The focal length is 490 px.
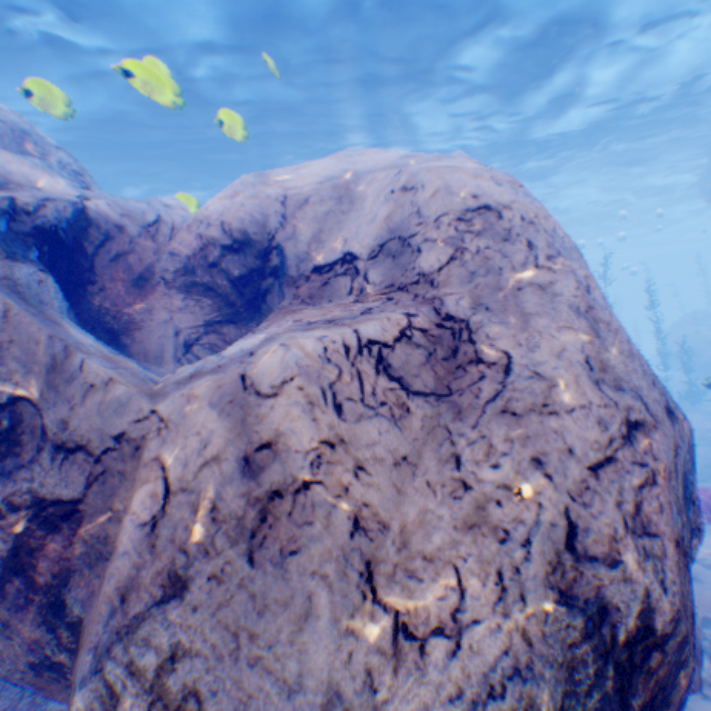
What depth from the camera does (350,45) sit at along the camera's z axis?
45.2ft

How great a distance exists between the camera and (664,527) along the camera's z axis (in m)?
2.92

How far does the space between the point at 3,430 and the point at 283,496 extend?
2349 mm

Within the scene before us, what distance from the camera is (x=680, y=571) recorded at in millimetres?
3010

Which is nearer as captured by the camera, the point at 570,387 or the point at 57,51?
the point at 570,387

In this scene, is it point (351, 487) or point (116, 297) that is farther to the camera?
point (116, 297)

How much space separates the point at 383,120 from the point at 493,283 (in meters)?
17.1

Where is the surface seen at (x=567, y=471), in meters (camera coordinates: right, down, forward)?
(1.30, 0.70, 2.98)

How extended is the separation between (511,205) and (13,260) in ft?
14.4

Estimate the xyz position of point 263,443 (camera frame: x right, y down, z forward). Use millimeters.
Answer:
(-559, 539, 3145)

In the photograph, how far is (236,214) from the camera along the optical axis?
18.4ft

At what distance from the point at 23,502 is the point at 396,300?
3129 millimetres

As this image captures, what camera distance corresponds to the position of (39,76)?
46.4ft

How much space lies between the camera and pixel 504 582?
2639 millimetres

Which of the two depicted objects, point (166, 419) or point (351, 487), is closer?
point (351, 487)

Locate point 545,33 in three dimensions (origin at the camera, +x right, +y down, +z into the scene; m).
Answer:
(5.73, -9.71, 13.86)

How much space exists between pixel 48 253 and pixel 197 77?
12666mm

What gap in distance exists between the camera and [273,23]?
12.6 meters

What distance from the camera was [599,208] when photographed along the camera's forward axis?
122 feet

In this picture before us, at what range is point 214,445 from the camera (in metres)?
3.25

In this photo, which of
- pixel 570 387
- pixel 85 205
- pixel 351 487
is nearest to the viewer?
pixel 351 487

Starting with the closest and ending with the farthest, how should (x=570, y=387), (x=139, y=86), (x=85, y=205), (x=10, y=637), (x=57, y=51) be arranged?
(x=570, y=387) < (x=10, y=637) < (x=139, y=86) < (x=85, y=205) < (x=57, y=51)

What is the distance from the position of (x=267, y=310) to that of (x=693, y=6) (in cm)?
1626
